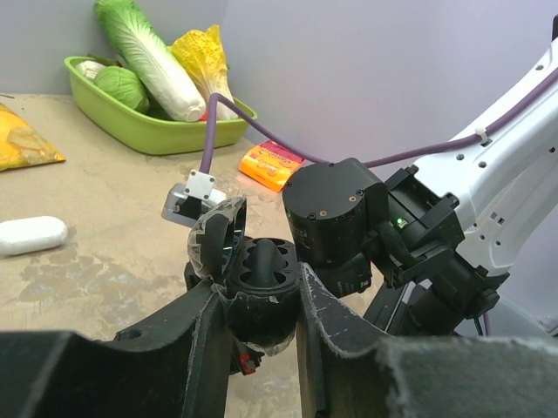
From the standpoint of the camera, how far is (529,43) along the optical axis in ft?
1.930

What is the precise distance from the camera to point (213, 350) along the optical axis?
8.8cm

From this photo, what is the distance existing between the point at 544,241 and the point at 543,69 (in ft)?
1.665

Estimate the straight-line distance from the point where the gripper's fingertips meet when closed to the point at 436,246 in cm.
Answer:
17.9

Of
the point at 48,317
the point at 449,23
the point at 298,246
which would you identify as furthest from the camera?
the point at 449,23

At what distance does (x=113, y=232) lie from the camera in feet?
1.397

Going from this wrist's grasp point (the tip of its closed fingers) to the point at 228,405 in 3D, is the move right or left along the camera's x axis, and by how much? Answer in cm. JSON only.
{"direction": "left", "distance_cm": 4.3}

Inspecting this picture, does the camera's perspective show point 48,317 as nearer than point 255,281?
No

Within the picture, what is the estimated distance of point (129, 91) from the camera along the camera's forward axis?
22.94 inches

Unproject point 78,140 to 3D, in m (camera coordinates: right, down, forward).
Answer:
(-0.343, -0.119, 0.561)

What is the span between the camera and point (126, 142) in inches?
23.49

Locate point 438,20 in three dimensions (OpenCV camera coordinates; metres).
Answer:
(0.296, -0.367, 0.644)

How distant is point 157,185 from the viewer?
551mm

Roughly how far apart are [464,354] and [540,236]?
2.596ft

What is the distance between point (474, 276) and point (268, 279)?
0.401 meters

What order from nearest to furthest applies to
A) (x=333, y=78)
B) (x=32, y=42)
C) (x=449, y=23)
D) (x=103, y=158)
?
1. (x=103, y=158)
2. (x=32, y=42)
3. (x=449, y=23)
4. (x=333, y=78)

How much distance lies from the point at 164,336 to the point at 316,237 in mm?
167

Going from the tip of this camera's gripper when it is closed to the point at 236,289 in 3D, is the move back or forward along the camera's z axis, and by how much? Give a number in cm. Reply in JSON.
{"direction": "back", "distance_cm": 4.6}

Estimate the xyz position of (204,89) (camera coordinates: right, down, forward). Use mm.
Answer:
(-160, -245, 675)

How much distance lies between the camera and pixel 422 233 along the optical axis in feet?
0.877

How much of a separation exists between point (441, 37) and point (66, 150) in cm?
69.8

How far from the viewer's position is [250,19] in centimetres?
83.3

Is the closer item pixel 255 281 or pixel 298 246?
pixel 255 281

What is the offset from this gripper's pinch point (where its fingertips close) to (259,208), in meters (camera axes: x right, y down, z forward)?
(-0.038, -0.030, 0.476)

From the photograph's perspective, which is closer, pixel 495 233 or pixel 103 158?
pixel 495 233

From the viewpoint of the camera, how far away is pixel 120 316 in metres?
0.339

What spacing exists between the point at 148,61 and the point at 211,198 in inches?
18.13
